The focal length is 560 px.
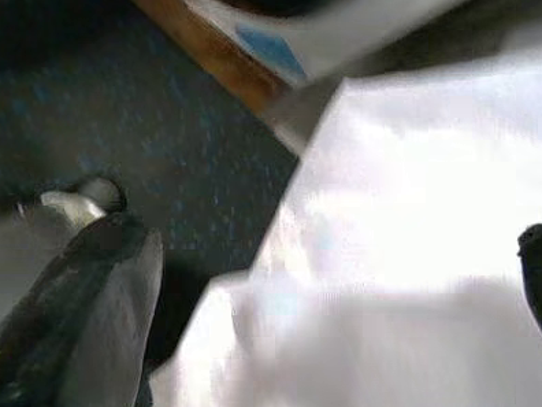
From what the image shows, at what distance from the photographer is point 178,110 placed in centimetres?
67.0

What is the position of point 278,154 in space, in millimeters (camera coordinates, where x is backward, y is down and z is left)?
(-694, -61, -9)

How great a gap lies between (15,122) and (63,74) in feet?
0.26

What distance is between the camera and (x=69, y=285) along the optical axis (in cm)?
7.0

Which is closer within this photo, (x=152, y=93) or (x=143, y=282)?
(x=143, y=282)

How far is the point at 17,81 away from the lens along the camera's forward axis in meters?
0.63

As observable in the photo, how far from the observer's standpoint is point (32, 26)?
25.00 inches

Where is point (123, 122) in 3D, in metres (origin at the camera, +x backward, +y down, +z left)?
(-0.658, -0.096, 0.176)

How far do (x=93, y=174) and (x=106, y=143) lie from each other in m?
0.04

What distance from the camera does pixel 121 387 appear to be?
77 mm

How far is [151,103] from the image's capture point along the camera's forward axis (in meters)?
0.66

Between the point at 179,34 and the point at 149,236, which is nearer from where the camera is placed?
the point at 149,236

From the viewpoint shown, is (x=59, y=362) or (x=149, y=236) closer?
(x=59, y=362)

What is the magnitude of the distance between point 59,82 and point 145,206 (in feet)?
0.57

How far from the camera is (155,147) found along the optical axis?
667 mm

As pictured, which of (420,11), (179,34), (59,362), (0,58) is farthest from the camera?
(179,34)

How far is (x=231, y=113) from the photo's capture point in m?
0.68

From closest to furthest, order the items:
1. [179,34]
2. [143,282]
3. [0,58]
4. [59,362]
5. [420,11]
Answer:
[59,362]
[143,282]
[420,11]
[0,58]
[179,34]

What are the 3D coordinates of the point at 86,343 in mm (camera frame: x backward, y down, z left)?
(-65, 17, 22)

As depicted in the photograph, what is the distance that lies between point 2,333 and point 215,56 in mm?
716

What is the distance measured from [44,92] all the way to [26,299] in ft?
2.08

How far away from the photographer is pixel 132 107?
2.164 ft

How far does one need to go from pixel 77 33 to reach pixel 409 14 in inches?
16.39
